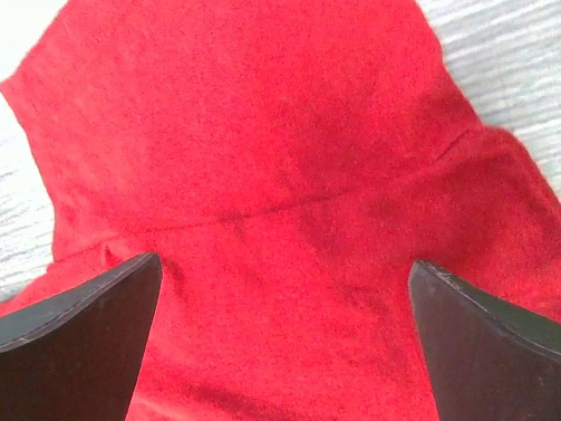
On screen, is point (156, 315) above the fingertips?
No.
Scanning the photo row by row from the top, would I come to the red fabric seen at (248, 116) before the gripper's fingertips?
Yes.
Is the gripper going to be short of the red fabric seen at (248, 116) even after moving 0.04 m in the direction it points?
yes
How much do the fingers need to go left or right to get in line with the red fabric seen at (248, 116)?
15 mm to the left.
